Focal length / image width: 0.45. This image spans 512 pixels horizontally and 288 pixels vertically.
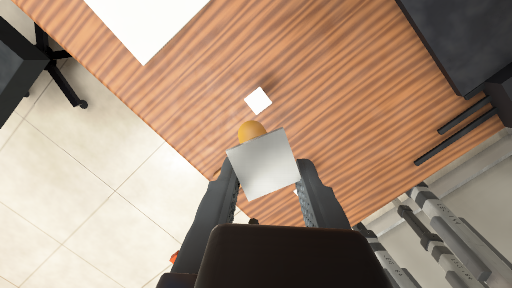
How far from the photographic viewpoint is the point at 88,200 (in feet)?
4.776

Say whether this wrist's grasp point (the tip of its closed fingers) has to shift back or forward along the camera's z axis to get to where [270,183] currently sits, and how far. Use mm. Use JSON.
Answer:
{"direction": "back", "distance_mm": 28}

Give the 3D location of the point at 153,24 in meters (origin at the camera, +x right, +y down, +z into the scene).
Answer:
(-0.184, -0.215, 0.431)

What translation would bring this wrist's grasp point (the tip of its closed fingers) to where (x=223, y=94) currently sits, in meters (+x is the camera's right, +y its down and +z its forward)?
(-0.073, -0.115, 0.308)

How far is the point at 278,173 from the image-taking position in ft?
0.454

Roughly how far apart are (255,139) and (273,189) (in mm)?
33

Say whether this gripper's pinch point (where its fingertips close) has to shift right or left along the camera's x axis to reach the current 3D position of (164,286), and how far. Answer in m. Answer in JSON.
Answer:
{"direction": "left", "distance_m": 0.034}

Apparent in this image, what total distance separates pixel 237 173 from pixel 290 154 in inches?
1.25

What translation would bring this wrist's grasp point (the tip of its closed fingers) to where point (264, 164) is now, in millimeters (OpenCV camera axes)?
(-4, -5, -32)

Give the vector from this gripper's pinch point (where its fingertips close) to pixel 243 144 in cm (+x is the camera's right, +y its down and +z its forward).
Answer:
(-1.5, -1.6, -3.7)

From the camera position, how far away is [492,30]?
41.0cm

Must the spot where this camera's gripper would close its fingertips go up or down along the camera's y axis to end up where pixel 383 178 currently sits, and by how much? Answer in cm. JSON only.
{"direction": "down", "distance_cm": 5.9}

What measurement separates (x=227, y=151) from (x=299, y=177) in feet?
0.148

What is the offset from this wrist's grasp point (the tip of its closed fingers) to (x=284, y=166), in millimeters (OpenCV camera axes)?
(8, -4, -30)

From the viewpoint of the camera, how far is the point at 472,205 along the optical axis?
1128 millimetres

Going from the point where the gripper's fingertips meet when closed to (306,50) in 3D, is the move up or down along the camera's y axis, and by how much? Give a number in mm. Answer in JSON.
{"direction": "up", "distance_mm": 190}

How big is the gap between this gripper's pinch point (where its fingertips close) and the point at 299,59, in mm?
340

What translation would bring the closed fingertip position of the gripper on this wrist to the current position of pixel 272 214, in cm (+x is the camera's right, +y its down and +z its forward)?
(3.1, 15.1, 40.2)

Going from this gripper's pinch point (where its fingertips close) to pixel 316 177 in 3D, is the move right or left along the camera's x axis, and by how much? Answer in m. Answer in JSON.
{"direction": "right", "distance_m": 0.026}

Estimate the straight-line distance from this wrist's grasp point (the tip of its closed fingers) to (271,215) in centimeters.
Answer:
43.2
